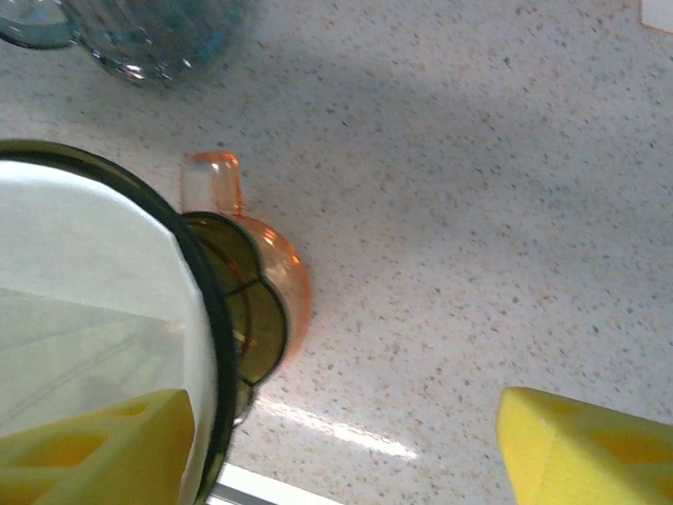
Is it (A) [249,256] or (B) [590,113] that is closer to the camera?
(A) [249,256]

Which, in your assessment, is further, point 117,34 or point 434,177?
point 434,177

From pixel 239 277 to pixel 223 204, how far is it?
0.176ft

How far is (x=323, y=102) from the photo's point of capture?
25.3cm

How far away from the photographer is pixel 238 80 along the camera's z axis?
10.08 inches

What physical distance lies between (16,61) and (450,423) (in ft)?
1.175

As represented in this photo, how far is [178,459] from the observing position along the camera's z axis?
86 millimetres

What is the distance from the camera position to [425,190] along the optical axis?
250mm

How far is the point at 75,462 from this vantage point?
71mm

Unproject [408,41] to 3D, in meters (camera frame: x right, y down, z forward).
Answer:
(0.043, -0.132, 0.250)

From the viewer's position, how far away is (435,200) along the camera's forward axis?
0.818 ft

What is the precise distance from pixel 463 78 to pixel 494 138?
0.135 ft

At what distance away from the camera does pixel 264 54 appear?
25.5 centimetres

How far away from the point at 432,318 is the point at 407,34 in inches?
6.85

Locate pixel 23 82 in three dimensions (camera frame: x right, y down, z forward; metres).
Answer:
(-0.203, -0.113, 0.264)

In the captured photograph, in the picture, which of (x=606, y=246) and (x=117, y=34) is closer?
(x=117, y=34)

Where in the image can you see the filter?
[84,295]

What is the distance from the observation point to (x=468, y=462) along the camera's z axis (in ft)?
0.813
